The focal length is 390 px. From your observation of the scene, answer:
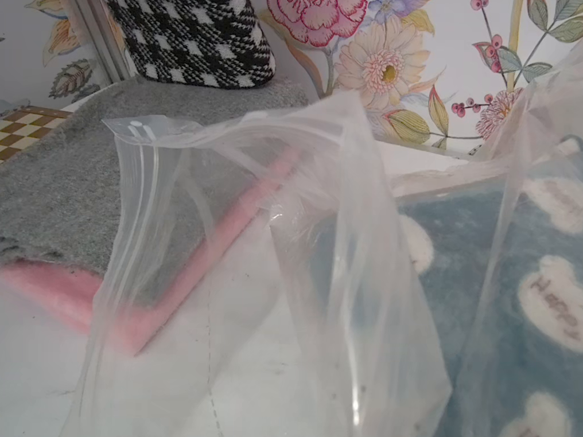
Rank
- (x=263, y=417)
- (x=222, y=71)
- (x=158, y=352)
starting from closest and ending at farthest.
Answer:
(x=263, y=417)
(x=158, y=352)
(x=222, y=71)

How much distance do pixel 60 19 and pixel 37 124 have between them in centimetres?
24.5

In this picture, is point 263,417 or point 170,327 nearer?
point 263,417

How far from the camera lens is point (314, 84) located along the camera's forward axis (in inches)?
23.79

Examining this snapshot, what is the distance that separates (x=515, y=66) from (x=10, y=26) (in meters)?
0.76

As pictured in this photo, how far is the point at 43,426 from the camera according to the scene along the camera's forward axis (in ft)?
0.98

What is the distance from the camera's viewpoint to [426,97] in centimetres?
51.5

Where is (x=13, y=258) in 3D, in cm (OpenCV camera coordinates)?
(-21.4, 3.2, 34.7)

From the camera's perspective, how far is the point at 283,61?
0.62 m

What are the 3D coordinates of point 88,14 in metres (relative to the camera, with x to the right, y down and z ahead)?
(-0.345, -0.330, 0.785)

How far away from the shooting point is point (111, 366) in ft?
1.06

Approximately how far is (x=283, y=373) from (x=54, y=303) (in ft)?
0.63

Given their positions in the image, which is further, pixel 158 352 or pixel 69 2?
pixel 69 2

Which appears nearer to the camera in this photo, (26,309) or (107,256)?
(107,256)

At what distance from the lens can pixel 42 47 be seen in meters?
0.75

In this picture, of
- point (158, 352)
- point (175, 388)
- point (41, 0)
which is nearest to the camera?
point (175, 388)

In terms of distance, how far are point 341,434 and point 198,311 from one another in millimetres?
162

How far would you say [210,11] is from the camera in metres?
0.45

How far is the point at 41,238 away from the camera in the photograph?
33.3 centimetres

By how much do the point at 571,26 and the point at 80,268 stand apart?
1.702ft

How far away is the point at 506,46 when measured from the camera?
0.43 m

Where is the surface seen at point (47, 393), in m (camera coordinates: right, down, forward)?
(-0.181, 0.126, 0.320)

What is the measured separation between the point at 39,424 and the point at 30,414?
14mm
